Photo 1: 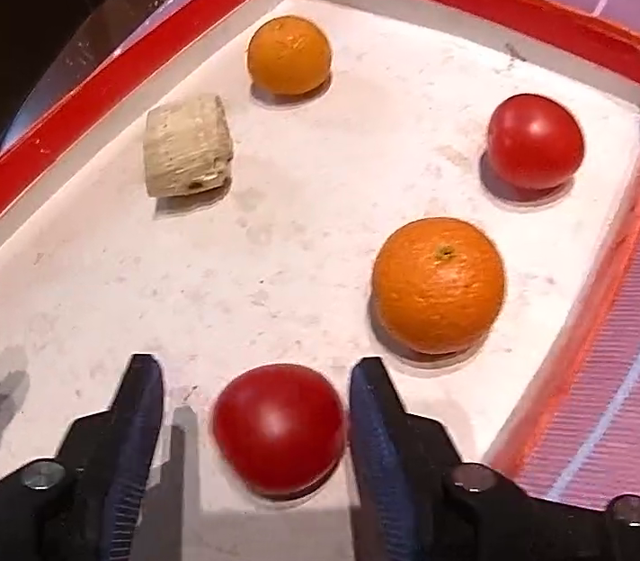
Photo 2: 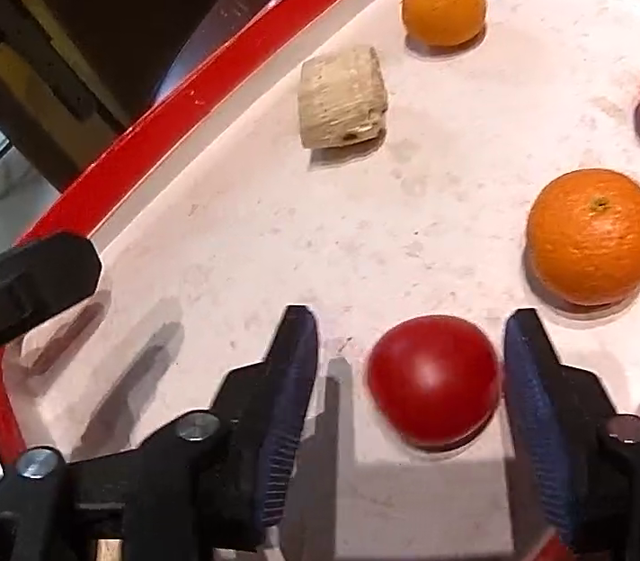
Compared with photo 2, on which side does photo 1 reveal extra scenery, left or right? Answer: right
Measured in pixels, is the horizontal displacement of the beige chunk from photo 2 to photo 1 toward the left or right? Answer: left
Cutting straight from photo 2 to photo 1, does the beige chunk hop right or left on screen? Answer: left
